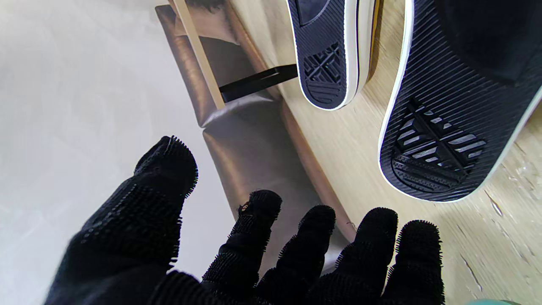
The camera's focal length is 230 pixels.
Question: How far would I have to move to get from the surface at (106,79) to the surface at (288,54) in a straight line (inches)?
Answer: 19.0

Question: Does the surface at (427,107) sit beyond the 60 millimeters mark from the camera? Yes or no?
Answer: yes

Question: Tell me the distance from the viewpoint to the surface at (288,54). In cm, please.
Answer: 43.2

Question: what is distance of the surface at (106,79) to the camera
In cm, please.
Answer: 59.7

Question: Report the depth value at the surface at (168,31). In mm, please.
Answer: 651

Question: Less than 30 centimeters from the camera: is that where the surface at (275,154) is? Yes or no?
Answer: no

